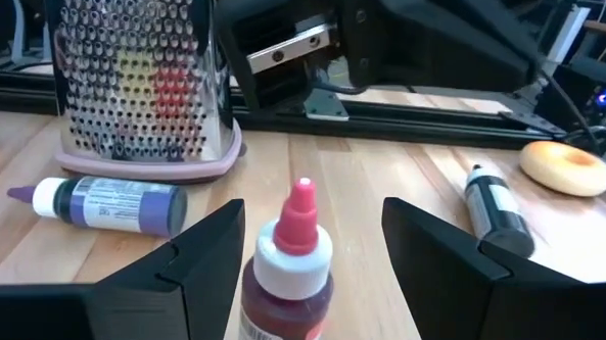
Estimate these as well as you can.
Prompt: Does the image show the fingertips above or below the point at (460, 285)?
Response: above

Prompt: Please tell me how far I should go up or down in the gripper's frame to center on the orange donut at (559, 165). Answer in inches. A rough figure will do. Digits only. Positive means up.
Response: -3

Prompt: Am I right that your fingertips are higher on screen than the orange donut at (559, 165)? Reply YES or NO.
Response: NO

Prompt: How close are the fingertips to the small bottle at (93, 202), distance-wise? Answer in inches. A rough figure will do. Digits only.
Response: 7

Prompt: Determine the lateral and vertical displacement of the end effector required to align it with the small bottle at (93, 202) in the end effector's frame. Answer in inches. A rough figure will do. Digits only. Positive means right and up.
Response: -6, -2

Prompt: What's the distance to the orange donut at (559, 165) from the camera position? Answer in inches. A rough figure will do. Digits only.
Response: 14

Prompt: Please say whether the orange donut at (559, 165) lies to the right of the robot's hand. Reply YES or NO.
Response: YES

